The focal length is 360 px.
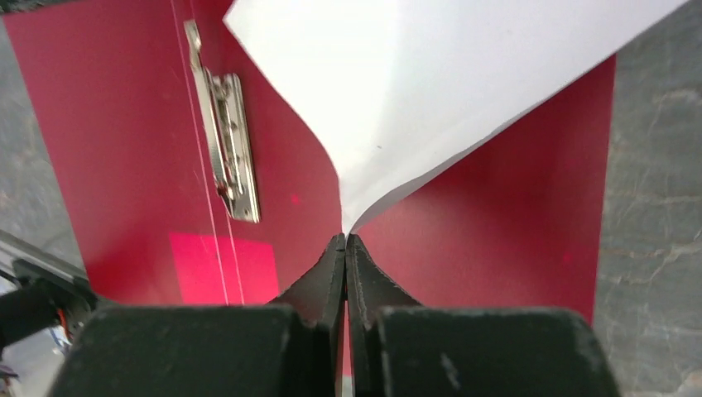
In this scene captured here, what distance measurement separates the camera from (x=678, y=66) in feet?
0.438

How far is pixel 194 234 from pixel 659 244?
303mm

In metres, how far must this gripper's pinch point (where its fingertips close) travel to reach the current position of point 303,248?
0.103

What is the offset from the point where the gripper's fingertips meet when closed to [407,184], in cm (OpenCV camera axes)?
(3.2, -2.6, 4.2)

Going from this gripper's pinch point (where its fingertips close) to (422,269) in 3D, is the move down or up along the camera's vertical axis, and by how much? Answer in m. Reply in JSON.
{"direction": "down", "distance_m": 0.023}

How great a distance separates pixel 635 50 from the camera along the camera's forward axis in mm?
138

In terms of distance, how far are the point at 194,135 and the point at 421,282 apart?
7.70 inches

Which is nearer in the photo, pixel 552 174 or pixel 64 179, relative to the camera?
pixel 552 174

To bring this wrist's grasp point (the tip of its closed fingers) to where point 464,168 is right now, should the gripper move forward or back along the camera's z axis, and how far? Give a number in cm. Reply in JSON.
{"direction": "forward", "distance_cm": 3.1}

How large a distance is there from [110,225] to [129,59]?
0.177 m

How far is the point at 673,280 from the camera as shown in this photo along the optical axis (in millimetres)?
151

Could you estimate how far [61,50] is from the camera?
1.066 feet

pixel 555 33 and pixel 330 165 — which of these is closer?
pixel 555 33

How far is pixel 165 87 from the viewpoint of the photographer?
0.271 meters

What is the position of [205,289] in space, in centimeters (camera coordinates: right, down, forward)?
(-12.7, 7.9, 31.4)

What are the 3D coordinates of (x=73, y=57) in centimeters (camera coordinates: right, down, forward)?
(-24.9, -12.9, 31.9)

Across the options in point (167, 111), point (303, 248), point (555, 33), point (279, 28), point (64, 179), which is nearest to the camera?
point (555, 33)

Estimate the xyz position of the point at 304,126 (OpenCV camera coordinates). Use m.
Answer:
(-0.028, -0.046, 0.220)

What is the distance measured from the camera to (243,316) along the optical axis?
0.033 metres

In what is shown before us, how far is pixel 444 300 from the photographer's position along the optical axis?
8.15 inches

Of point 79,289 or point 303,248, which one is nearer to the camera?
point 303,248

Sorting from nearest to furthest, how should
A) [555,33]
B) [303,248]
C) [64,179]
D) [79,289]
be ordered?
[555,33]
[303,248]
[64,179]
[79,289]

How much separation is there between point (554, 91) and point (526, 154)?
0.029m

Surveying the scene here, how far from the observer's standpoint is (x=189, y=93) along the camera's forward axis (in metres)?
0.260

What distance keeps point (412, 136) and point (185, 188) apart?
197 mm

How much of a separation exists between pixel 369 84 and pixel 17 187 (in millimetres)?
512

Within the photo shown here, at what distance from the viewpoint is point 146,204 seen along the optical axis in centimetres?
32.4
